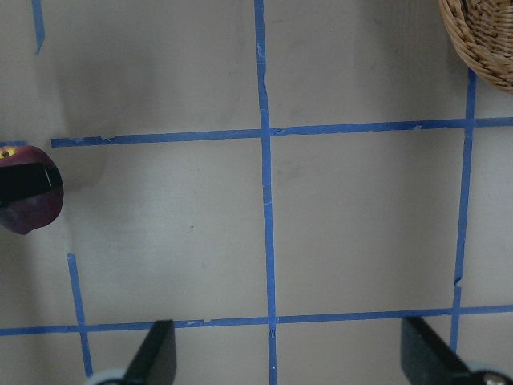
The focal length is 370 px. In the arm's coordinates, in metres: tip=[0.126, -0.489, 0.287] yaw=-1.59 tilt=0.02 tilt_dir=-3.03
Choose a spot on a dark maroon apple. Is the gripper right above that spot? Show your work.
Dark maroon apple: at (33, 192)
Spot straight below the gripper: (268, 208)
Gap right in the image: about -0.198 m
Gap up in the image: about 0.041 m
Image right, in the arm's axes = (cos(yaw), sin(yaw)) = (cos(-1.59), sin(-1.59)) = (-0.019, -1.000)
Image up, in the arm's axes = (-sin(yaw), cos(yaw)) = (1.000, -0.019)
Move = gap right * image right + gap up * image up = -0.198 * (-0.019, -1.000) + 0.041 * (1.000, -0.019) = (0.045, 0.197) m
Goal = tip + move = (0.126, -0.489) + (0.045, 0.197) = (0.171, -0.292) m
Length of the move = sqrt(0.045^2 + 0.197^2) = 0.202 m
Lined up (within 0.02 m)? 0.202 >= 0.02, so no
